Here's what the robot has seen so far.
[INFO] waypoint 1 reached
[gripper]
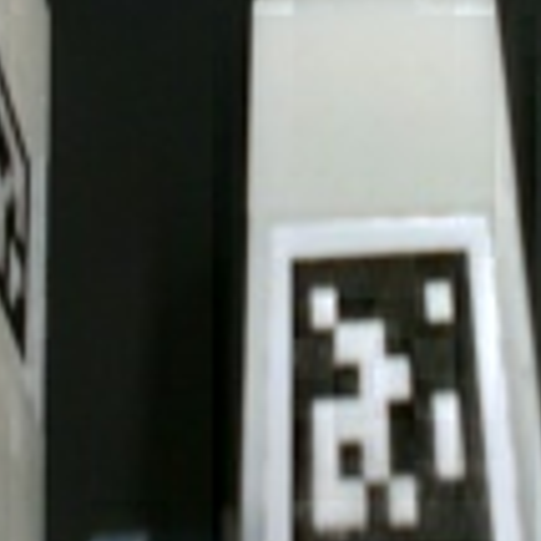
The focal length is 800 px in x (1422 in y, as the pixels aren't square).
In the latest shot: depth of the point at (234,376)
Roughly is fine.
5 in.
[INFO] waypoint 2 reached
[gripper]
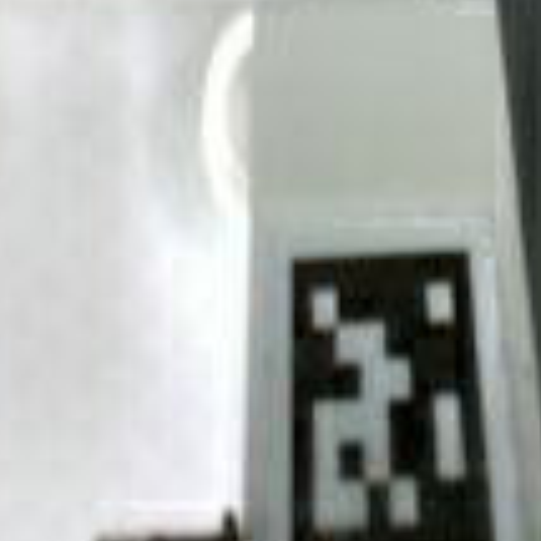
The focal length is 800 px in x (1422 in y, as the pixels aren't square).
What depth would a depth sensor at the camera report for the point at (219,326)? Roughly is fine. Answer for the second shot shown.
9 in.
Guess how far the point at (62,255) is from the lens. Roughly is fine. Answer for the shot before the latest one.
5 in.
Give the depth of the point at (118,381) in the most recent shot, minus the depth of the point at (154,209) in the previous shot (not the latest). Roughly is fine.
4 in.
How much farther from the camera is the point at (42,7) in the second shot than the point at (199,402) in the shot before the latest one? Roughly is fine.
4 in.
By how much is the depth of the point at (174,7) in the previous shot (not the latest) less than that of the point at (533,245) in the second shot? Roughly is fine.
4 in.
